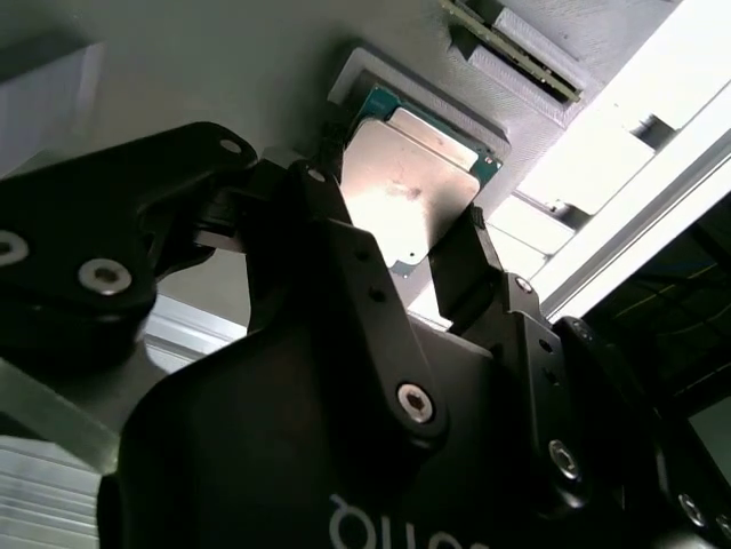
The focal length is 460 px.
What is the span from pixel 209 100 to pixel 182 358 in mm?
144

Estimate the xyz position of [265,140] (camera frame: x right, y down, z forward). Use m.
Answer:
(-0.034, -0.046, 0.156)

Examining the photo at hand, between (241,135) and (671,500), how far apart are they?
15.1 cm

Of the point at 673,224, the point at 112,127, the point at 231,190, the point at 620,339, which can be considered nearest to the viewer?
the point at 231,190

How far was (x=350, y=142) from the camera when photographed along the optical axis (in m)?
0.135

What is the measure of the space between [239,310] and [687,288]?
1391 mm

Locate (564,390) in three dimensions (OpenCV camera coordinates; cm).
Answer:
(4.2, 2.4, 9.3)

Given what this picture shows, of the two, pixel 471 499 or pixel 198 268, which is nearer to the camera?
pixel 471 499

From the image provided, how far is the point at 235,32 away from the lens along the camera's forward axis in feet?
0.443

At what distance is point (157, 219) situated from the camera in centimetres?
8.7

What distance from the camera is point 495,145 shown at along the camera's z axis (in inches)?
5.63

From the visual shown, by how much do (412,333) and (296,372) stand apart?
0.072ft

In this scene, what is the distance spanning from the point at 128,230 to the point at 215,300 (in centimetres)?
13.7

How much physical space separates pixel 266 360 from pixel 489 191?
11.9 cm

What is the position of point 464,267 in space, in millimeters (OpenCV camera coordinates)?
(32, -2, 145)

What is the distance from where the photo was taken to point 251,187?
0.358 feet

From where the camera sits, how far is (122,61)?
0.463 feet

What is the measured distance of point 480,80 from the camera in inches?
5.53

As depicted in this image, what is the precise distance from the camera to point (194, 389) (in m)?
0.062

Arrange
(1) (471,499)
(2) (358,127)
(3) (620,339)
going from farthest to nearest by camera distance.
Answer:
(3) (620,339)
(2) (358,127)
(1) (471,499)

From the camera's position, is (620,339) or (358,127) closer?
(358,127)

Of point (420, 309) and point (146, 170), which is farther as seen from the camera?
point (420, 309)

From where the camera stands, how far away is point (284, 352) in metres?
0.075
